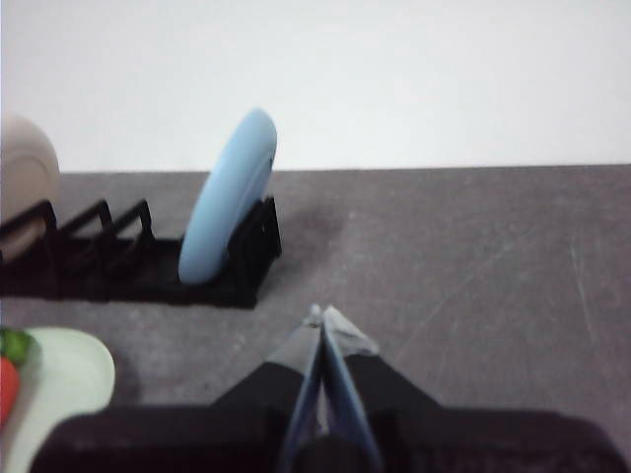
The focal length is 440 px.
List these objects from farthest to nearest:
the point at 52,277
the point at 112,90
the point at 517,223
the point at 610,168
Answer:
the point at 112,90, the point at 610,168, the point at 517,223, the point at 52,277

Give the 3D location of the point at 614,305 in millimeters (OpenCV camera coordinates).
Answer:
(271, 66, 415)

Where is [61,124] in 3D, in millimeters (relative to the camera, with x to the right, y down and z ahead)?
(-493, -208, 841)

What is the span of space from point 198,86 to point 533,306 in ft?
2.063

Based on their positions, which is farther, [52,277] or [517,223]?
[517,223]

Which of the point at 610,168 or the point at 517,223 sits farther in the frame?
the point at 610,168

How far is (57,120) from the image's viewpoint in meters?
0.838

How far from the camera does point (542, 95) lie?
687 millimetres

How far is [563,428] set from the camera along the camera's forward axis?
0.056 metres

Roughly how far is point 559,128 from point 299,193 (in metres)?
0.424

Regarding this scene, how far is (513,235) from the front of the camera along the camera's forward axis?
545 mm

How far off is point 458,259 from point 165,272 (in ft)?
1.101

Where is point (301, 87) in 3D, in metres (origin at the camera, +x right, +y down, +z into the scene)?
(-0.037, -0.247, 0.741)

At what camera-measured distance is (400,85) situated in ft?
2.343

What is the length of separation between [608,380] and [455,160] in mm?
478

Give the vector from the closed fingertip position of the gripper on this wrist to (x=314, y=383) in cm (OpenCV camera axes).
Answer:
(-0.2, 1.1, -2.5)

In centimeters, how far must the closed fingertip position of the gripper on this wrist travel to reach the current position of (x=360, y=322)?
29.7

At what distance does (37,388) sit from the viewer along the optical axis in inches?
14.98

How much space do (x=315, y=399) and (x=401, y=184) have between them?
0.621 meters

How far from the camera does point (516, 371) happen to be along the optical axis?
1.167 feet

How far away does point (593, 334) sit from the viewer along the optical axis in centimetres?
38.5

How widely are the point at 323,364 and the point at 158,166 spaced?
816 mm

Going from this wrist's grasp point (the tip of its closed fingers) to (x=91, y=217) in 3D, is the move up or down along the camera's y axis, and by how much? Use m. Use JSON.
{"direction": "up", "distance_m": 0.047}

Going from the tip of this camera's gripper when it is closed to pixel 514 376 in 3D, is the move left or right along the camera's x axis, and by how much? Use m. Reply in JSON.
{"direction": "right", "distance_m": 0.150}

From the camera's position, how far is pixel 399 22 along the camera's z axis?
67.3 centimetres

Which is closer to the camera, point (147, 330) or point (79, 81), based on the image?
point (147, 330)

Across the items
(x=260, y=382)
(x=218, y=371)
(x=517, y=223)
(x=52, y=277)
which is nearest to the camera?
(x=260, y=382)
